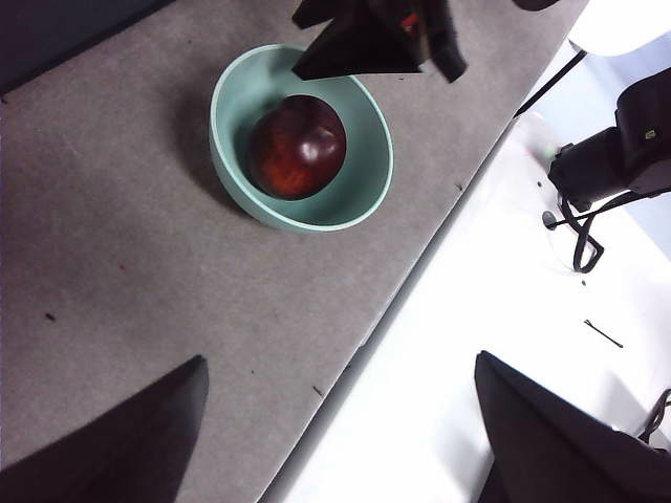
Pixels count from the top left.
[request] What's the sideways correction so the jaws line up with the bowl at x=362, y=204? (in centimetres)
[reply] The TCP must translate sideways to align with the bowl at x=362, y=204, by 1.1 cm to the right.
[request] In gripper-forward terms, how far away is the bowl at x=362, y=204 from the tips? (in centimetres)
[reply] The bowl at x=362, y=204 lies ahead of the gripper tips, along the gripper axis, by 18.7 cm.
